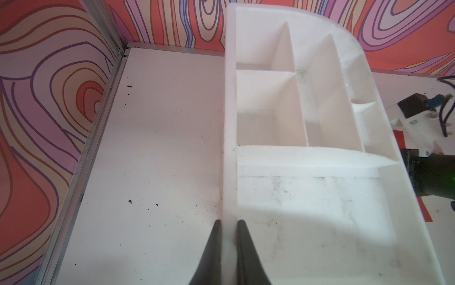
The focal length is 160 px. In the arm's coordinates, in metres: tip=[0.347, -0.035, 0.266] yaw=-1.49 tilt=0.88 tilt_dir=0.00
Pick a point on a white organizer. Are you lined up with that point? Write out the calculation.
White organizer: at (318, 188)
Where the gripper would land, going straight down: (228, 230)
Gap right in the picture ≈ 0.093 m
Gap up in the picture ≈ 0.029 m
Picture right, in the arm's axes = (cos(yaw), sin(yaw)) = (cos(-1.49), sin(-1.49)) = (0.081, -0.997)
Picture up, in the arm's axes = (-sin(yaw), cos(yaw)) = (0.997, 0.081)
Move = gap right × picture right + gap up × picture up = 0.093 × (0.081, -0.997) + 0.029 × (0.997, 0.081) = (0.036, -0.090) m
New position = tip + move = (0.347, -0.035) + (0.036, -0.090) = (0.383, -0.125) m
Distance to move = √(0.036² + (-0.090)²) = 0.097 m
Lined up (within 0.02 m)? 0.097 ≥ 0.02, so no
